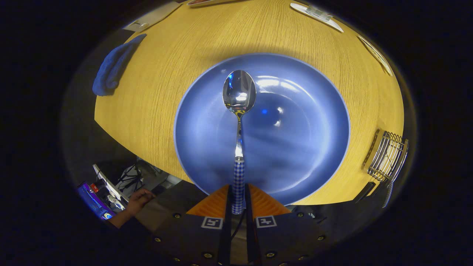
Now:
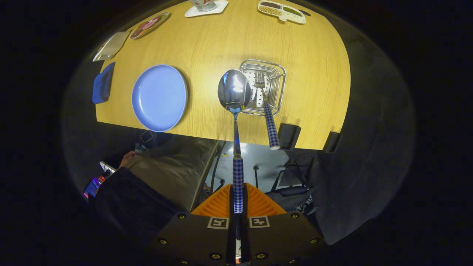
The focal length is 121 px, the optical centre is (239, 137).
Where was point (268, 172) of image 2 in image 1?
hidden
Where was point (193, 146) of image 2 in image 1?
hidden
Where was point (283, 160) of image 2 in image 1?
hidden
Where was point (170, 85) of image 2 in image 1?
[304, 119]
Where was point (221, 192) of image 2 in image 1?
on the gripper
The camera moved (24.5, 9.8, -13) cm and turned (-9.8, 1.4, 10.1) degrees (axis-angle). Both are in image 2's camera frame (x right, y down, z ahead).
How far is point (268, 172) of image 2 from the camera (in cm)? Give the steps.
Match in image 1: hidden, so can't triangulate
Depth by eye ~ 129.4 cm
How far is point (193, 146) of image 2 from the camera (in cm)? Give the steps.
Match in image 1: hidden, so can't triangulate
Depth by eye ~ 55.6 cm
